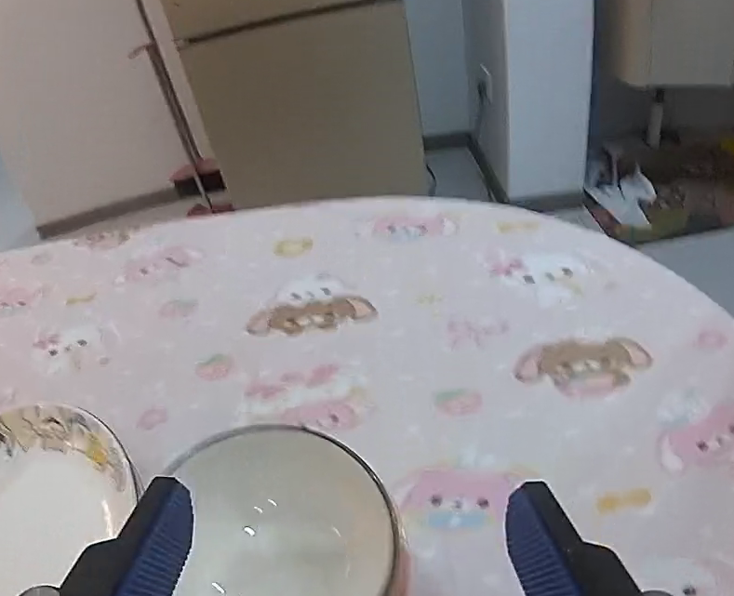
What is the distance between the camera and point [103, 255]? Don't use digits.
Fifty-five centimetres
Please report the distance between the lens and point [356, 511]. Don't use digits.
Twenty-four centimetres
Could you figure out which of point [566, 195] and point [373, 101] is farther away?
Point [566, 195]
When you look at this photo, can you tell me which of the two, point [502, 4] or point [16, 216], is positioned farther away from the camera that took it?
Point [16, 216]
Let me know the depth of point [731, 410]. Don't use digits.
Thirty-two centimetres
